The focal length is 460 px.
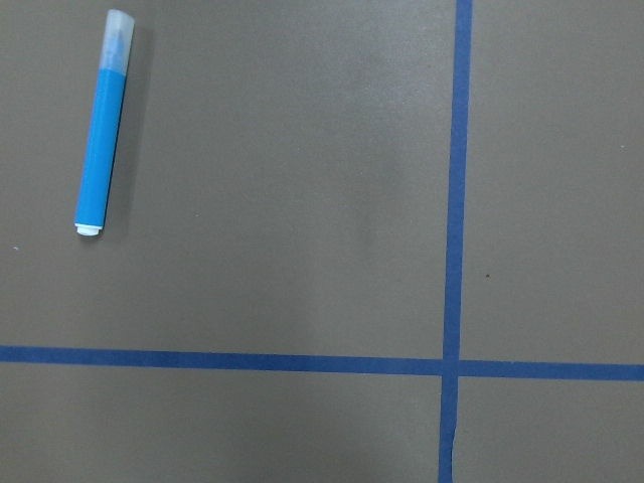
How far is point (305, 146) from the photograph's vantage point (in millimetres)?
286

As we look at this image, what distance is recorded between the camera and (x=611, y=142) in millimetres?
286

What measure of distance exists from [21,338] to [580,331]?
0.343 meters

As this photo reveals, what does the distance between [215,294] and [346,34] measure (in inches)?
7.05

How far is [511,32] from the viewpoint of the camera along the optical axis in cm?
28.7

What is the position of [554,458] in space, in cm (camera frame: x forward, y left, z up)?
(28.4, -14.3, -13.4)

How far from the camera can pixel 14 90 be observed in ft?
0.932

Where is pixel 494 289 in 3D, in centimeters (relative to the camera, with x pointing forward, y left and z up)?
(28.5, -10.6, -3.0)

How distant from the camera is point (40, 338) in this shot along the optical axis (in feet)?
0.929

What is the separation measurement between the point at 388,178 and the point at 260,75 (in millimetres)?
101

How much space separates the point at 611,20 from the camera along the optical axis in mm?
287

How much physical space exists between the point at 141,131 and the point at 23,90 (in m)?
0.077

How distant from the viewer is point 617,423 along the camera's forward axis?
11.22 inches

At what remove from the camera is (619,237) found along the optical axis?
0.286 meters

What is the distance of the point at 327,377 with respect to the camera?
0.284 metres

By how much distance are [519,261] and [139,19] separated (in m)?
0.278

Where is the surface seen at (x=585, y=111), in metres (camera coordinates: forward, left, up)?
(0.287, -0.163, 0.080)

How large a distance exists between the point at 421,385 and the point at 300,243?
0.376 ft
